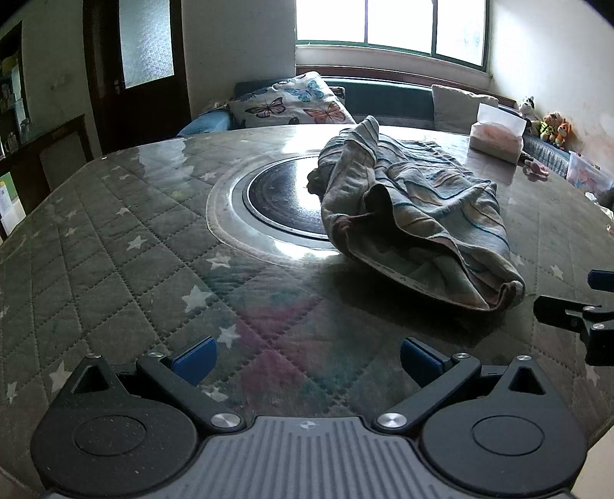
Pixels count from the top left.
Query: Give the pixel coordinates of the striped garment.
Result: 415,215
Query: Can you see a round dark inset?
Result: Yes.
